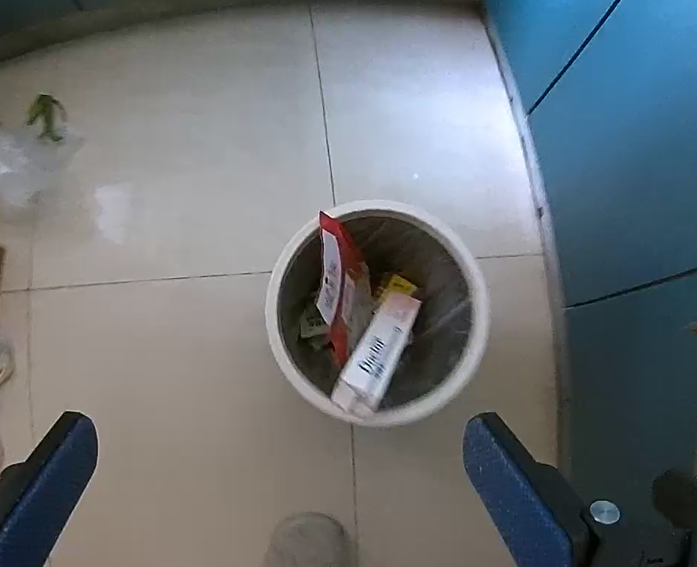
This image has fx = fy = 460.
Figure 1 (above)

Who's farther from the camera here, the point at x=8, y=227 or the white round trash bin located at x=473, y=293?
When the point at x=8, y=227 and the white round trash bin located at x=473, y=293 are compared by camera distance, the farther is the point at x=8, y=227.
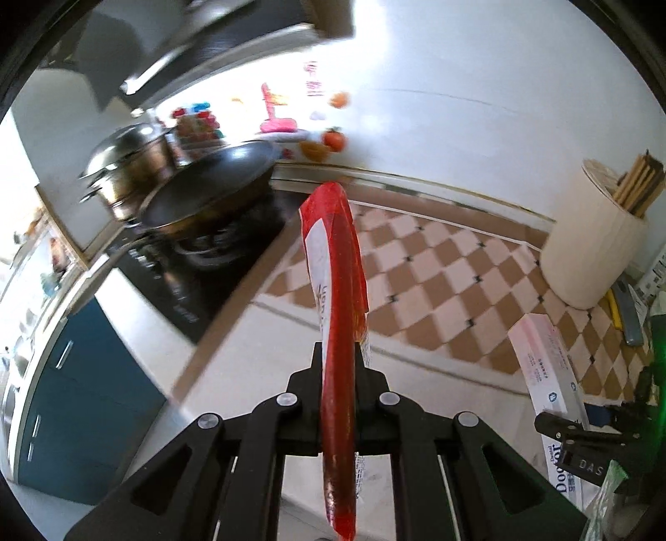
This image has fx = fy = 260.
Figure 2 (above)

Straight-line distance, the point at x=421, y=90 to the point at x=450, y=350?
A straight line from the point at x=421, y=90 to the point at x=450, y=350 would be 425 mm long.
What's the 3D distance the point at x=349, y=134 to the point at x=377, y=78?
The actual distance between the point at x=349, y=134 and the point at x=377, y=78 is close to 149 mm.
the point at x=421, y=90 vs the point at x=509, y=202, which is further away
Checking the point at x=421, y=90 against the point at x=509, y=202, the farther from the camera turns out to be the point at x=509, y=202.
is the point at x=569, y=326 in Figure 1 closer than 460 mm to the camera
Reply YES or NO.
NO.
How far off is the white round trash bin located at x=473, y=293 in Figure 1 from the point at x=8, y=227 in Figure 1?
Going straight from the point at x=8, y=227 in Figure 1 to the white round trash bin located at x=473, y=293 in Figure 1 covers 783 mm.
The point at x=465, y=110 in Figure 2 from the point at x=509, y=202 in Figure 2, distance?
The segment joining the point at x=465, y=110 in Figure 2 and the point at x=509, y=202 in Figure 2 has a length of 202 mm.
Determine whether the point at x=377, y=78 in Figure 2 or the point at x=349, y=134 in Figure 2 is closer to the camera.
In the comparison between the point at x=377, y=78 in Figure 2 and the point at x=349, y=134 in Figure 2, the closer to the camera is the point at x=377, y=78 in Figure 2.
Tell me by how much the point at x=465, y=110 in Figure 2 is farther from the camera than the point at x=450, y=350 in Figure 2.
Measured from the camera, the point at x=465, y=110 in Figure 2 sits behind the point at x=450, y=350 in Figure 2 by 58 mm.
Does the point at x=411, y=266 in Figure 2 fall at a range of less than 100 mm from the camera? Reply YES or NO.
NO.
